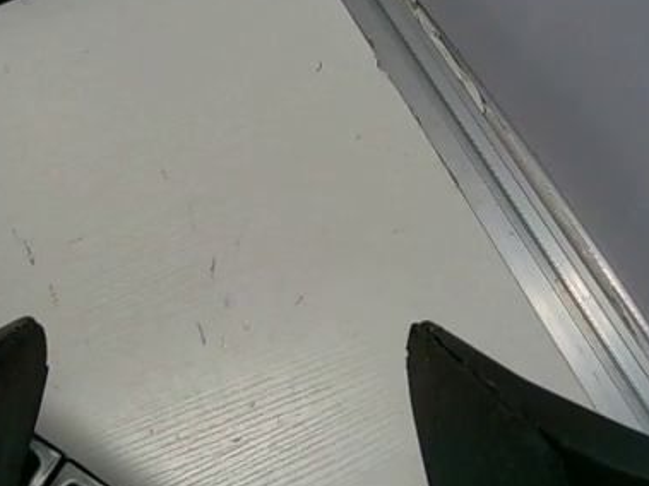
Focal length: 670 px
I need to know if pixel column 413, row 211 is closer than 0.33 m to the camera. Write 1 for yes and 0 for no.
0
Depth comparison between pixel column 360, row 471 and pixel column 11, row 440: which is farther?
The more distant is pixel column 360, row 471.
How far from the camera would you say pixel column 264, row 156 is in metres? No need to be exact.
Roughly 0.46 m.
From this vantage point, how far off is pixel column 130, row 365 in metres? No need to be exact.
Roughly 0.40 m from the viewpoint.
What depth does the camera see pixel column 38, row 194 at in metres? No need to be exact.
0.45 m, roughly.
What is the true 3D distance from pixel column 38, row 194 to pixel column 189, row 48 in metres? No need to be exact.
It's about 0.16 m.
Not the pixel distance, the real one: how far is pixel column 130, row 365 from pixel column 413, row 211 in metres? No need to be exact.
About 0.20 m apart.
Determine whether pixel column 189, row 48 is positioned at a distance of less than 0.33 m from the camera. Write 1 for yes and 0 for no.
0
